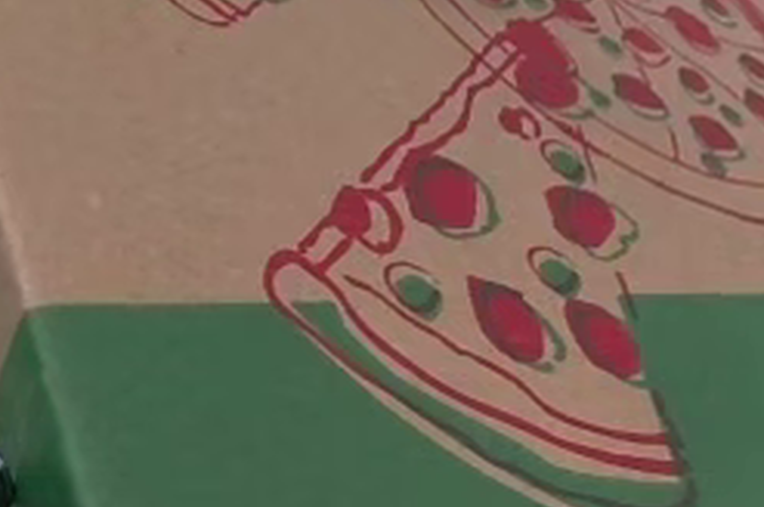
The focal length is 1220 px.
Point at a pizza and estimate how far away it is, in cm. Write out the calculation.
Position in the image: (459, 273)
Opposite edges: (390, 145), (661, 417)
Size in pixels = sqrt((661 - 390)**2 + (417 - 145)**2) = 384 px
Physical size ~ 4.3 cm
Depth = focal length * physical size / size in pixels = 1220 * 4.3 / 384 = 13.7 cm
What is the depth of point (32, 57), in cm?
11.7
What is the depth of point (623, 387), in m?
0.13
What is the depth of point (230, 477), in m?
0.10
